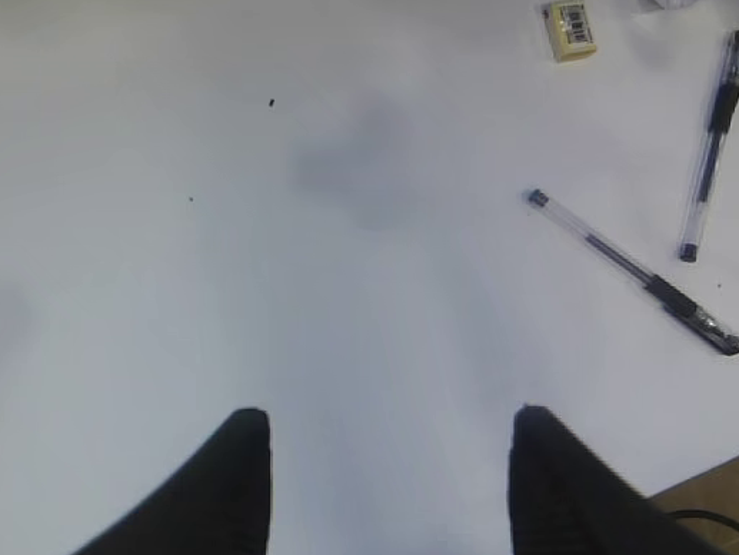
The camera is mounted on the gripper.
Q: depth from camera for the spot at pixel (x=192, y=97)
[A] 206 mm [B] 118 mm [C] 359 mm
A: C
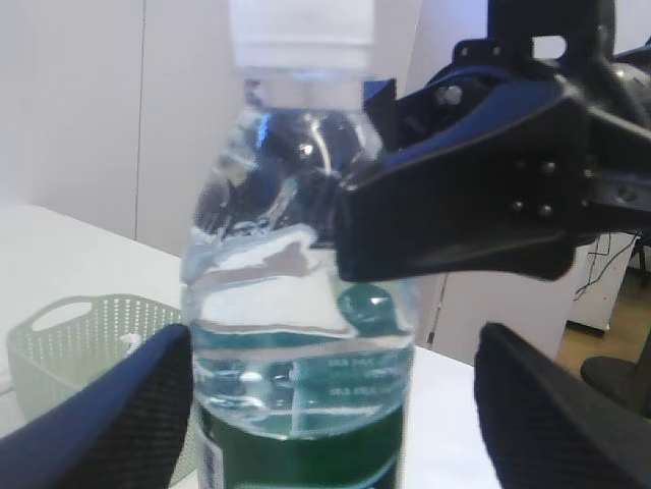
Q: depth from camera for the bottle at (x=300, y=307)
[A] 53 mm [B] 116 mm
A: B
